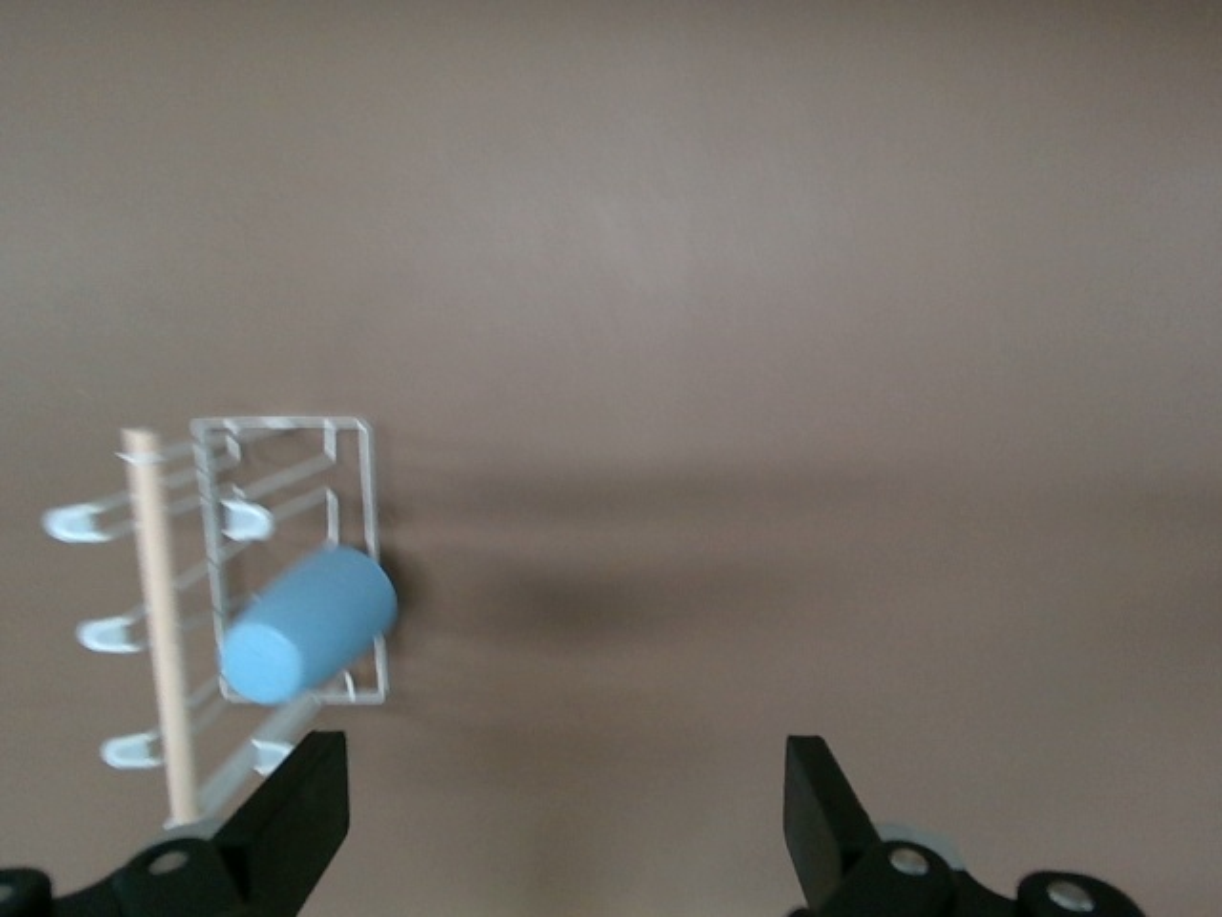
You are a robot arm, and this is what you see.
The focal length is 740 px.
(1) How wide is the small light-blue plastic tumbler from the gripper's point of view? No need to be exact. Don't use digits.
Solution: seven centimetres
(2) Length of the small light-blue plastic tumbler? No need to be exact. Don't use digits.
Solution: twelve centimetres
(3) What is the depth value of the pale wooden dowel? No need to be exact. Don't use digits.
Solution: thirty-nine centimetres
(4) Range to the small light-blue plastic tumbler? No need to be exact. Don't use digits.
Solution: forty-six centimetres
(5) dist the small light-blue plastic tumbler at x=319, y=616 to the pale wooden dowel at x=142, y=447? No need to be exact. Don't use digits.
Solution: fourteen centimetres
